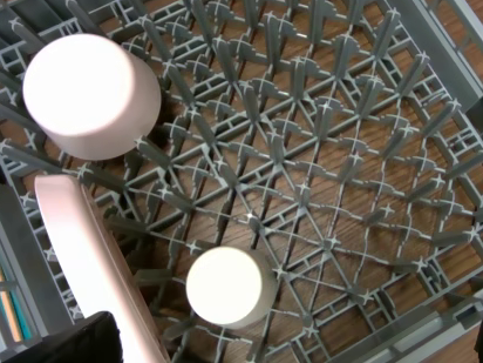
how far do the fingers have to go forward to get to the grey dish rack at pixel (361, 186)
Roughly 12.1 inches.
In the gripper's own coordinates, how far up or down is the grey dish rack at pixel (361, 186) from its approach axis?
Down by 3.5 inches.
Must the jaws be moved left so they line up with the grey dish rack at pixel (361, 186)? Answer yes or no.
no
